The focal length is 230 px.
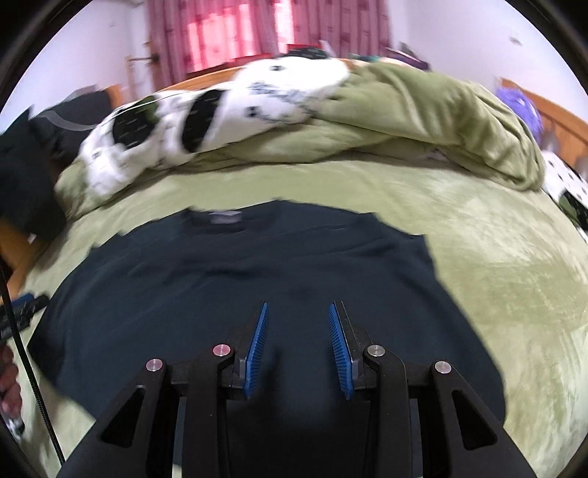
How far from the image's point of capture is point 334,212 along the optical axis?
0.31 m

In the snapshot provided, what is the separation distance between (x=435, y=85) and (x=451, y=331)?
0.46 m

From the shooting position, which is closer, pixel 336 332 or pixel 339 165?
pixel 336 332

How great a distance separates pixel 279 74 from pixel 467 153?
0.49m

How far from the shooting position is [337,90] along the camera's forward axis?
0.40 metres

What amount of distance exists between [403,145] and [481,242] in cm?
30.2

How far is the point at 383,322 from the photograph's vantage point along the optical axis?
182 mm

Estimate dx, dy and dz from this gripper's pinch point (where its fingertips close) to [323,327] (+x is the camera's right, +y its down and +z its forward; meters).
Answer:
(0.020, 0.029, 0.056)

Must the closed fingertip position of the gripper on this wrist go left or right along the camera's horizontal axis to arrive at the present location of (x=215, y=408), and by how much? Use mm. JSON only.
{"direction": "left", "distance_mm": 25}

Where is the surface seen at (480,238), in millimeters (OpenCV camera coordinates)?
(288, -20, 274)

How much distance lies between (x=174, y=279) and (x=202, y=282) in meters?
0.04

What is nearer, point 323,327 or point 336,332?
point 336,332

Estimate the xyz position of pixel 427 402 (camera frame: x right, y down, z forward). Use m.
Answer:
(0.046, 0.054, 0.057)

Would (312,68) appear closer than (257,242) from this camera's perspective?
No

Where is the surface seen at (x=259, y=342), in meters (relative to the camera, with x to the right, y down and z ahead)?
(-0.017, 0.039, 0.091)

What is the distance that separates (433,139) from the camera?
0.39m

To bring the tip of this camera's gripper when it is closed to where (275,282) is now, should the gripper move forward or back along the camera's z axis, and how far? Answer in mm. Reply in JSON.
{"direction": "forward", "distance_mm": 89}

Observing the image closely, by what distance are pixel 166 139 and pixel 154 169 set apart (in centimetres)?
10.9

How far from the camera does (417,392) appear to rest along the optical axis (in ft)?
0.21

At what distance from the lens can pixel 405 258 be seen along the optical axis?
236mm

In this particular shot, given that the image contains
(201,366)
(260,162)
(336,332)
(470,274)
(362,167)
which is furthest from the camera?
(260,162)

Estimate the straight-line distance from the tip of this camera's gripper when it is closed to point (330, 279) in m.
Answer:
0.09

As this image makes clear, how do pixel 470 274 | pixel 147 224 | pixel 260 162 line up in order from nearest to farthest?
pixel 470 274
pixel 147 224
pixel 260 162

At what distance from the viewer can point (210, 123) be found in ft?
1.30

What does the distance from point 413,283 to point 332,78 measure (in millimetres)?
467

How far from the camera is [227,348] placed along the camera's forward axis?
0.08 meters

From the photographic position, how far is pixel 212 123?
1.297ft
